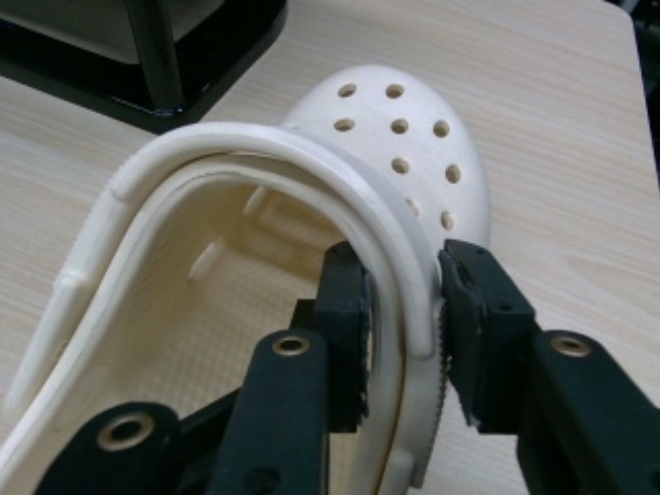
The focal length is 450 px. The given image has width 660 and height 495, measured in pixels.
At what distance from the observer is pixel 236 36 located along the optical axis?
0.279 metres

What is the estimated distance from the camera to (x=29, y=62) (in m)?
0.244

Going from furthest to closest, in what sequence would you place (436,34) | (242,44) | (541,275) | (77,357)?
(436,34) > (242,44) > (541,275) > (77,357)

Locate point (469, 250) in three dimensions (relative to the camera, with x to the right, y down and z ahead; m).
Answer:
(0.032, 0.001, 0.101)

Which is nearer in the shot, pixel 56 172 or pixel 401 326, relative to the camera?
pixel 401 326

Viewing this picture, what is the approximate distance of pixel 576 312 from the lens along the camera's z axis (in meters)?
0.204

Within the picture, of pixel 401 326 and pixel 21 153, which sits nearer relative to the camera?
pixel 401 326

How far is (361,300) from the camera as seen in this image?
8.1 centimetres

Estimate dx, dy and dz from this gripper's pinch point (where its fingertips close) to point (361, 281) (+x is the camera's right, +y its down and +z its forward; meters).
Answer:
(-0.011, 0.000, -0.024)

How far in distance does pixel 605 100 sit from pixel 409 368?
1.052 feet

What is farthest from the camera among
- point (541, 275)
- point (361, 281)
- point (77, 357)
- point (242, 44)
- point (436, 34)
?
point (436, 34)

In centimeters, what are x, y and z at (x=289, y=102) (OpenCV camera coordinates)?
(-2.3, -8.6, 26.8)

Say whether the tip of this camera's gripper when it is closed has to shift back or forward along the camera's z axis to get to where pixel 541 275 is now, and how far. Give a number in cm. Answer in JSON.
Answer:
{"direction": "forward", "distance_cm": 10.2}

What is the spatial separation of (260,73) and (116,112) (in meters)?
0.089

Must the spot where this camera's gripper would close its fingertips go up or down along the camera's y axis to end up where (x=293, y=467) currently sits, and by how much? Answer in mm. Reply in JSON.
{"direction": "down", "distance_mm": 18}

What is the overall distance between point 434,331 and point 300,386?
3.6 centimetres

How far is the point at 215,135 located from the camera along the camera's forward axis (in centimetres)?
9.4

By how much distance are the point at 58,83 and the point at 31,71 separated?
0.053ft

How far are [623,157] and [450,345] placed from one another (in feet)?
0.865

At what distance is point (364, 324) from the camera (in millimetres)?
79

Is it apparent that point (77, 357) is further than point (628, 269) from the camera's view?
No

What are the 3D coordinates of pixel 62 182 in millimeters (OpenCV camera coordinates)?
(-123, -30, 216)

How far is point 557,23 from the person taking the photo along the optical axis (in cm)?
37.5

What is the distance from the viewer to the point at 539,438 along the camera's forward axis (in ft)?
0.224

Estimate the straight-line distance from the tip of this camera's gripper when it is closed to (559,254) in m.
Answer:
0.151

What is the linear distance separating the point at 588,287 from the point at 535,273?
2.8 centimetres

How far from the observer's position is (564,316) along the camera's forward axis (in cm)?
20.1
